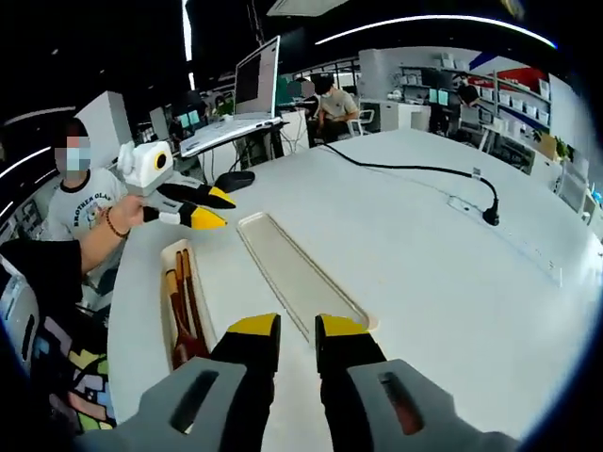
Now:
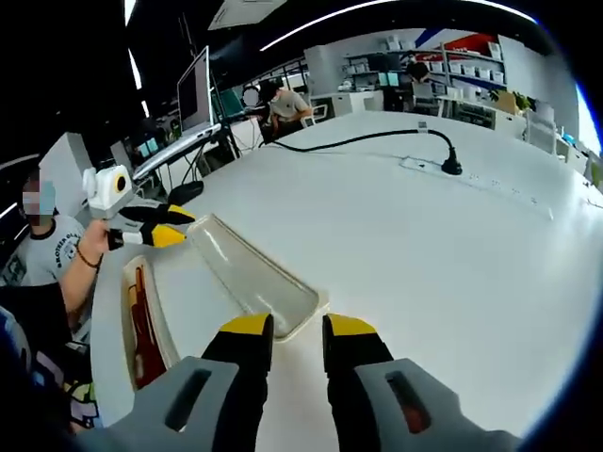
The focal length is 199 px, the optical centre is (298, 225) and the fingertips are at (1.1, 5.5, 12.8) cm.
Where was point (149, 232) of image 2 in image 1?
[188, 214]
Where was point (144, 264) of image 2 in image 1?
[187, 250]
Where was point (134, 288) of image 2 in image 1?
[173, 274]
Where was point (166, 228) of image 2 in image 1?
[206, 211]
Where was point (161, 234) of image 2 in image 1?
[201, 217]
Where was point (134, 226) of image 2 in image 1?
[172, 206]
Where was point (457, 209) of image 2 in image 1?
[489, 260]
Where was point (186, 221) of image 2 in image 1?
[227, 207]
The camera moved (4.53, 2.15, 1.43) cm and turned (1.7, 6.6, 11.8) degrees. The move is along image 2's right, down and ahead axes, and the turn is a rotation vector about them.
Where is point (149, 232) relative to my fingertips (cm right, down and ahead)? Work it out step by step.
Match in image 1: (188, 214)
Lens distortion: too large to triangulate
Depth ≈ 21.5 cm
Right of the camera ≈ -20.3 cm
Down from the camera ≈ 0.9 cm
From the fingertips = (right, down, depth) - fingertips = (-20.3, 0.9, 21.5) - (1.1, 5.5, 12.8) = (-21.4, -4.6, 8.7) cm
Between the fingers? no
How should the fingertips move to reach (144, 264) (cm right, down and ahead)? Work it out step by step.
Match in image 1: (187, 250)
Lens distortion: too large to triangulate
Depth ≈ 22.8 cm
Right of the camera ≈ -23.1 cm
Down from the camera ≈ 5.8 cm
From the fingertips = (right, down, depth) - fingertips = (-23.1, 5.8, 22.8) - (1.1, 5.5, 12.8) = (-24.2, 0.3, 10.0) cm
Between the fingers? no
